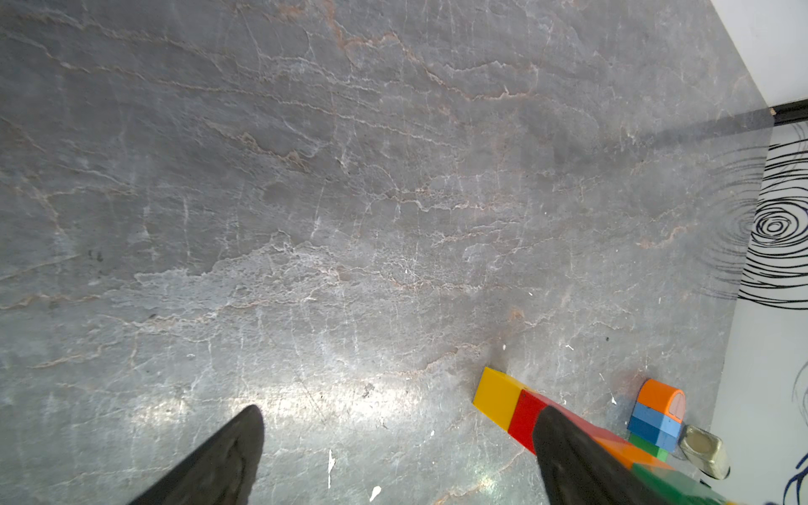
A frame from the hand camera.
1. Estimate how much forward motion is left before the fingertips come level with the yellow brick at pixel x=501, y=388. [cm] Return JSON.
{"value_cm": 9.3}
2. Which side would I find the yellow brick at pixel x=501, y=388 on relative to my fingers, left or right? Return JSON.
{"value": "right"}
